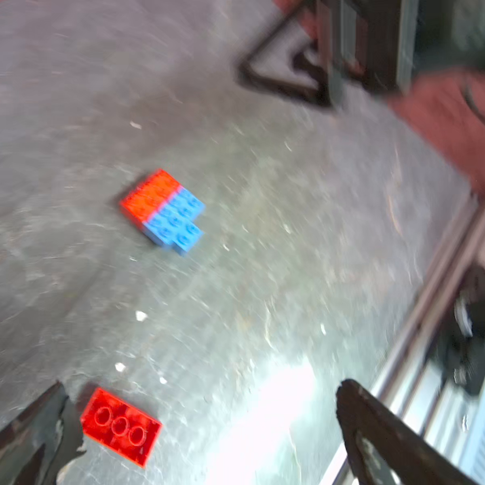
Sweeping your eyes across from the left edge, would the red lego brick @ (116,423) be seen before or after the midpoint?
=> Before
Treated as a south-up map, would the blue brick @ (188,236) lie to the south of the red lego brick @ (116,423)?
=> Yes
